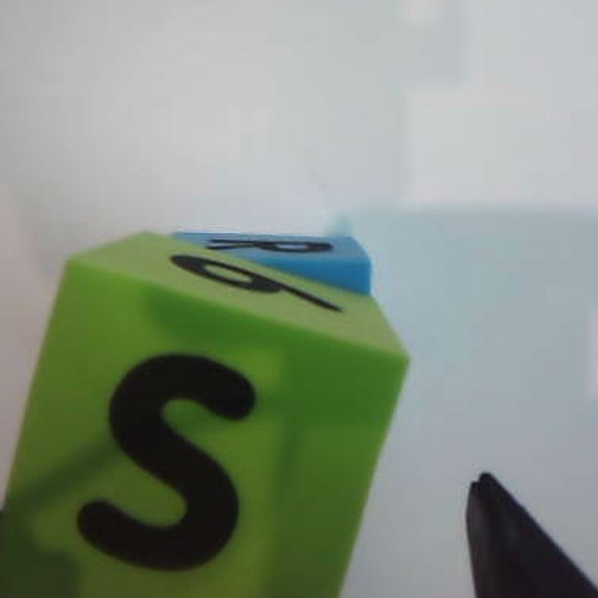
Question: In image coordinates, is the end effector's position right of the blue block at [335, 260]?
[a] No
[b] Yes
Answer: a

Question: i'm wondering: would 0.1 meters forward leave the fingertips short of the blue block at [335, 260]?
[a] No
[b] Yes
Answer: a

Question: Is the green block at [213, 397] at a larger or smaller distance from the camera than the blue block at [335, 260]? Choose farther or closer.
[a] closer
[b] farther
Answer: a

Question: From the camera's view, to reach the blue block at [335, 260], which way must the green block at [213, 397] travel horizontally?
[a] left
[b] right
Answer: b

